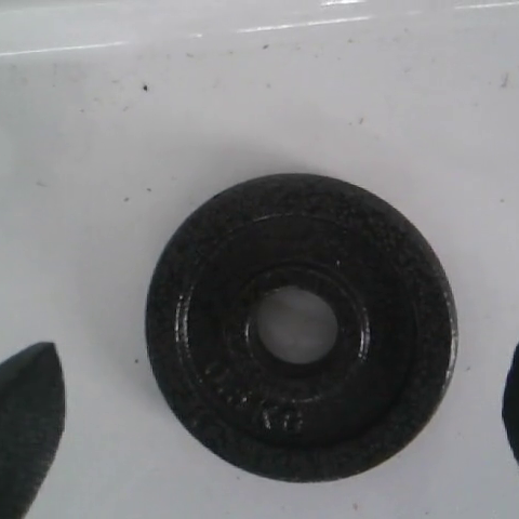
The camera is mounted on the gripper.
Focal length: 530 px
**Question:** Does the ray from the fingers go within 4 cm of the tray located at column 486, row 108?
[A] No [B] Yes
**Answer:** [A] No

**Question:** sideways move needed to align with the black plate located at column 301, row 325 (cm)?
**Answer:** 0.5 cm right

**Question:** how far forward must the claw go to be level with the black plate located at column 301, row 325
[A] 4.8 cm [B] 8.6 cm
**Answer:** [A] 4.8 cm

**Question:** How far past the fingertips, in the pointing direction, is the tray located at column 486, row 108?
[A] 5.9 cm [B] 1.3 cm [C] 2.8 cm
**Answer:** [A] 5.9 cm

